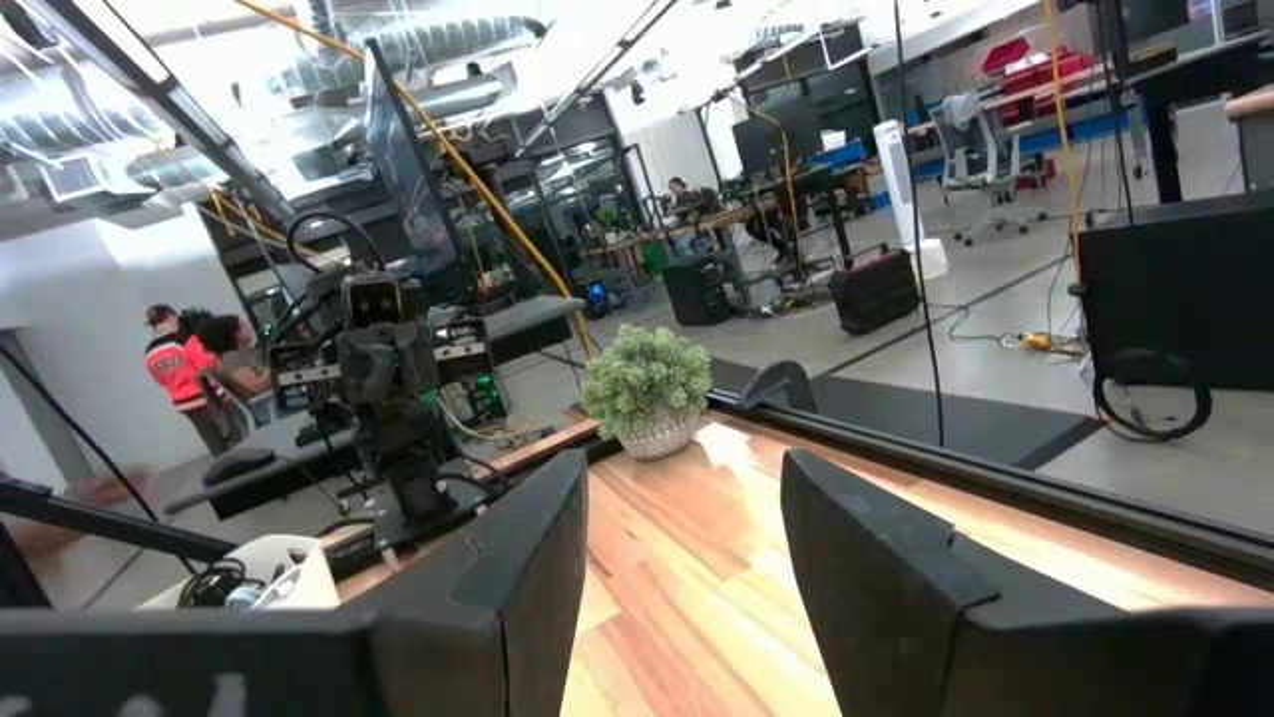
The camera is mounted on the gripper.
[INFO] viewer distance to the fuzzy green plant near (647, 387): 0.666 metres.
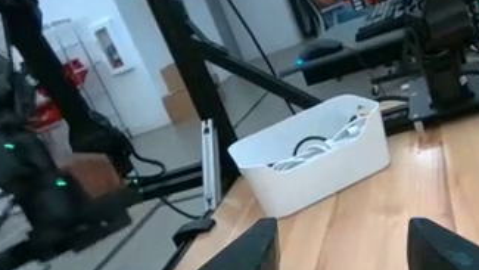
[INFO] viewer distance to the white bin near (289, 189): 0.581 metres.
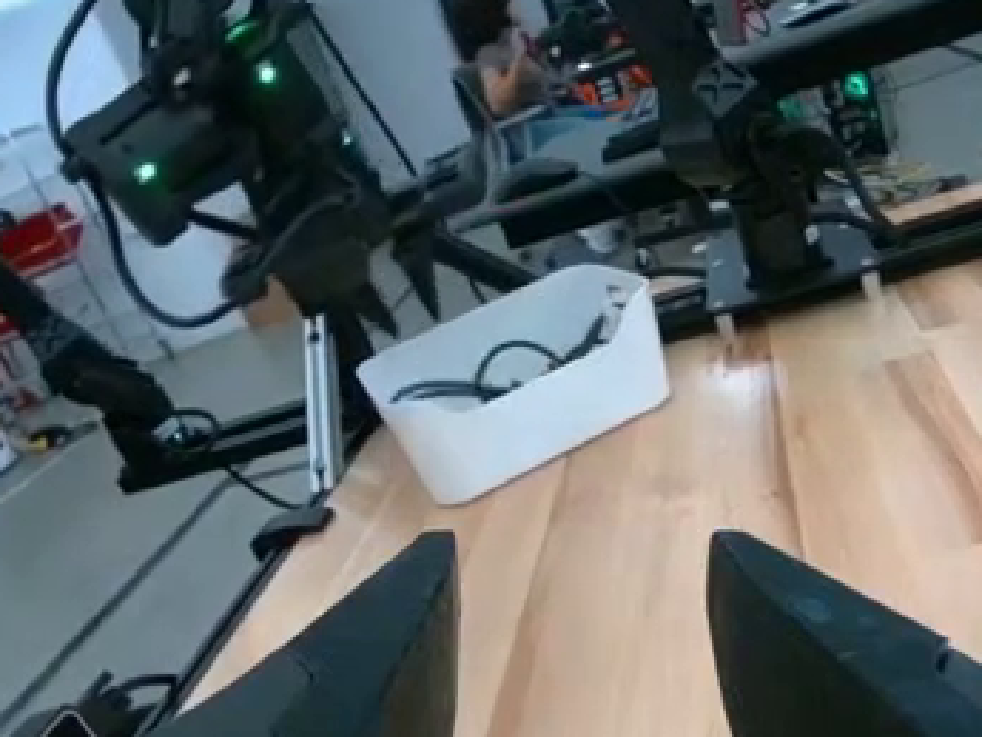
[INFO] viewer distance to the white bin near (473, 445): 0.579 metres.
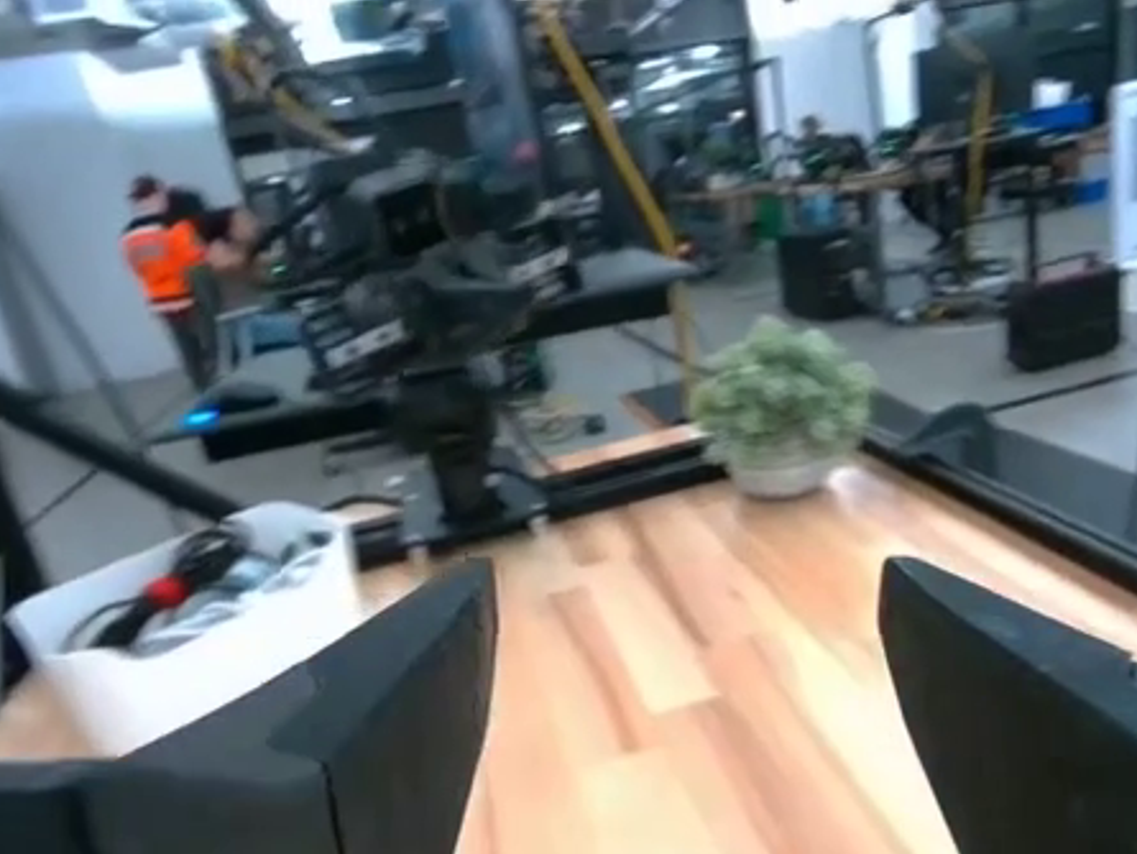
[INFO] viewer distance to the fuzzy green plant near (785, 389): 0.633 metres.
